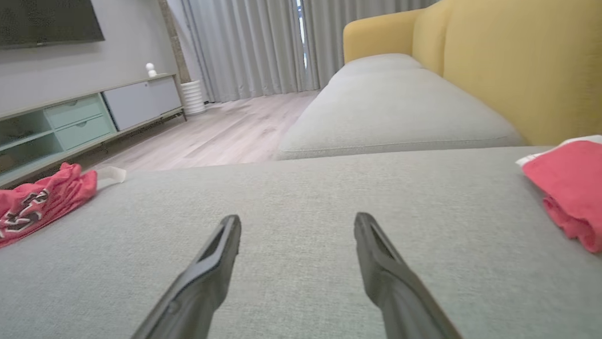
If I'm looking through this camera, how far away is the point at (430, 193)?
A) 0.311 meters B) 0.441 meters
A

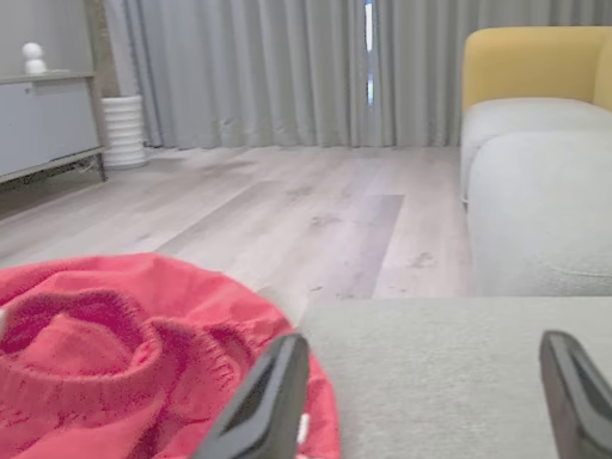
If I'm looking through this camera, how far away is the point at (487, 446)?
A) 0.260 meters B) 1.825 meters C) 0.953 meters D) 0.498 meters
A

